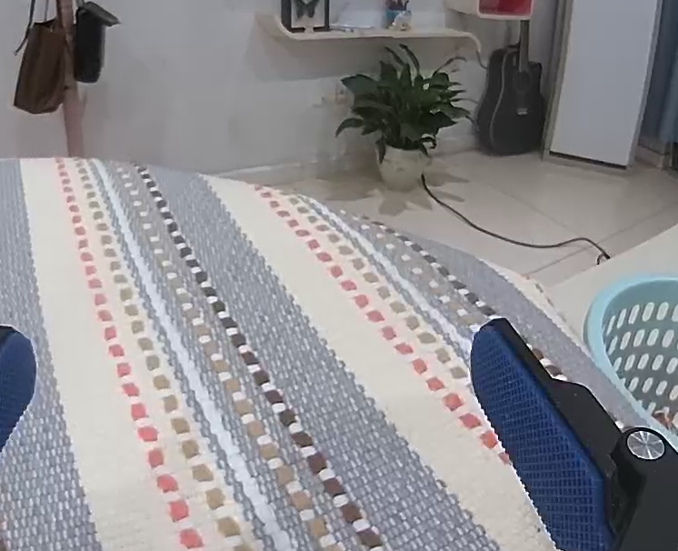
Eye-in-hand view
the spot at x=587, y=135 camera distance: 100 in
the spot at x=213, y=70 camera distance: 71 in
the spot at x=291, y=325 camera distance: 11 in
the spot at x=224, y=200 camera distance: 14 in
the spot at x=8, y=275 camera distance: 11 in
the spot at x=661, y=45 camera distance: 95 in
